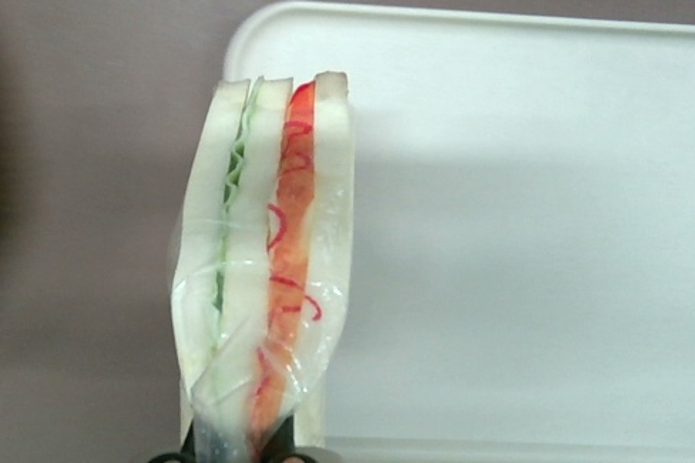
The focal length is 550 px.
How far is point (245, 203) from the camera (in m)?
0.163
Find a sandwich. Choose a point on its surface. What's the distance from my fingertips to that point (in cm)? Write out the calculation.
Where the fingertips would meet: at (249, 422), depth ≈ 16.3 cm
Sandwich: at (262, 267), depth ≈ 15.2 cm
Ahead = object depth − fingertip depth = 15.2 − 16.3 = -1.1 cm
Right of the fingertips ≈ 0.5 cm
Down from the fingertips ≈ -4.6 cm
Straight-line distance = √(ahead² + right² + down²) = √((-1.1)² + 0.5² + (-4.6)²) = 4.8 cm
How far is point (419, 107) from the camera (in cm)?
28.0
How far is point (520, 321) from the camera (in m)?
0.319
